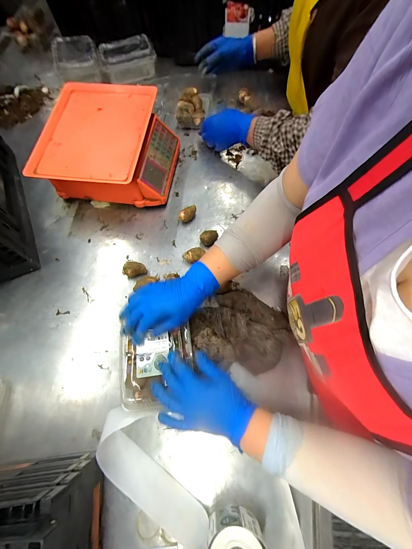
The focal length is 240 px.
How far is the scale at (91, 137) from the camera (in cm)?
60.9
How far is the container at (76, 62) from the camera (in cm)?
80.7
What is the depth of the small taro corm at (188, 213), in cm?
59.6
